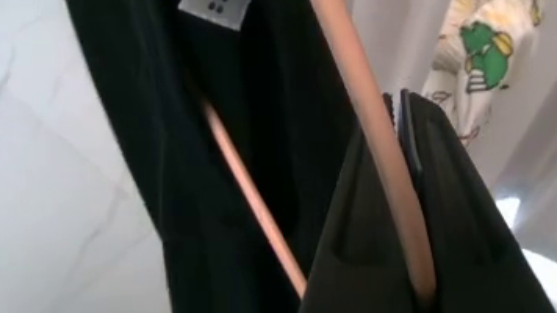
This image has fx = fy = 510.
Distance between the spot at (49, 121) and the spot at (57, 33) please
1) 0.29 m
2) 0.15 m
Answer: 1
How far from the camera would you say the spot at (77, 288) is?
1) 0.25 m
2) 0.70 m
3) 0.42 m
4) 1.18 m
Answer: 4
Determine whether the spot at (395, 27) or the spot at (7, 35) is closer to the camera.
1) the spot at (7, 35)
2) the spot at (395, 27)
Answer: 2
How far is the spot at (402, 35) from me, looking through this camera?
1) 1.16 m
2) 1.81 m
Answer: 1
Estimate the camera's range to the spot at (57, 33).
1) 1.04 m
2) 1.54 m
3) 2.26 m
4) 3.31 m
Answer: 2
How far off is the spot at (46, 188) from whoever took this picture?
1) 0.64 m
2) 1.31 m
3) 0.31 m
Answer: 2
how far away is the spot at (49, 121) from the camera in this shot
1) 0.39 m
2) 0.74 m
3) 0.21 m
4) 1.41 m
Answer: 4
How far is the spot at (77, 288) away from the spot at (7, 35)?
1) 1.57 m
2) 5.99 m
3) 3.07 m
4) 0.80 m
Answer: 4
